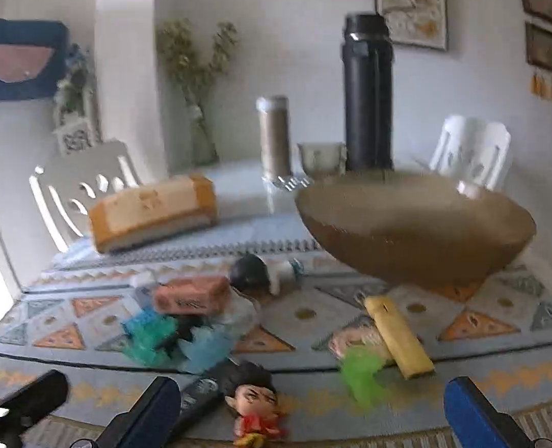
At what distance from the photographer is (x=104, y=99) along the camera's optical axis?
0.905 metres

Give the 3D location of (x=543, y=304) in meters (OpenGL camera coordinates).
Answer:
(0.271, -0.067, -0.226)

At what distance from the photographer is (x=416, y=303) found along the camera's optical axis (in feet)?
0.846

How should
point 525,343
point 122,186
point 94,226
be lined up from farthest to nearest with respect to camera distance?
point 122,186, point 94,226, point 525,343

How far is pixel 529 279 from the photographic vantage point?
0.270 metres

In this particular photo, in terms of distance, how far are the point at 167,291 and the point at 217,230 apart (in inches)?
8.80

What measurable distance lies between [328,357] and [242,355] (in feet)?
0.214

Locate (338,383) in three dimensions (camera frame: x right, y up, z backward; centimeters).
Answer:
(4.1, -10.5, -18.6)

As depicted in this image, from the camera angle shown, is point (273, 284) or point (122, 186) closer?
point (273, 284)

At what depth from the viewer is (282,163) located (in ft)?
2.319

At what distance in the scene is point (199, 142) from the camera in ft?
3.473

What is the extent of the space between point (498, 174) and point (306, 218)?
588mm

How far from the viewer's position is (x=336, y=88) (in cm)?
99.8

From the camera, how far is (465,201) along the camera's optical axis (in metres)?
0.369

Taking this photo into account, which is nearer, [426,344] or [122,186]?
[426,344]

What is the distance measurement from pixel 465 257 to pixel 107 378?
294 mm

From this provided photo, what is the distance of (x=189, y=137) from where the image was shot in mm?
1055

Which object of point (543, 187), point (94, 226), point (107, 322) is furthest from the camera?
point (543, 187)

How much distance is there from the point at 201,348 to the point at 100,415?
0.095 metres

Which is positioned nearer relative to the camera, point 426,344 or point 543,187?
point 426,344

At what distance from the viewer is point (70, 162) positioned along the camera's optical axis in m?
0.702

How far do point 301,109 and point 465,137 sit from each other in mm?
534

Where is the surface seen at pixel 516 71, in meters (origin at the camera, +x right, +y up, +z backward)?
(0.888, 0.674, -0.862)
